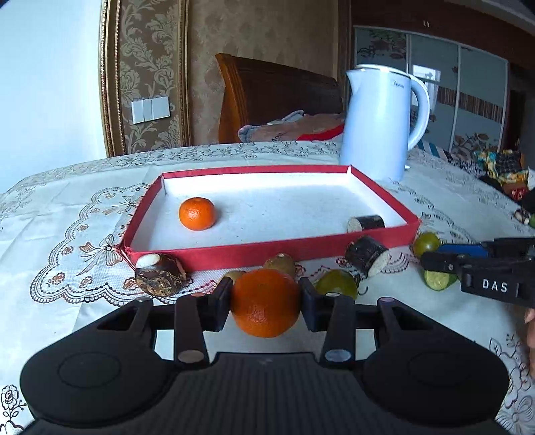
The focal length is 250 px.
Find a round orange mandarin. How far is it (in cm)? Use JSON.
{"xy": [266, 303], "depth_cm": 12.2}
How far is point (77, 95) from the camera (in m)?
0.602
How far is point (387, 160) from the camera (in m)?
0.446
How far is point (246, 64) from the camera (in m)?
1.191
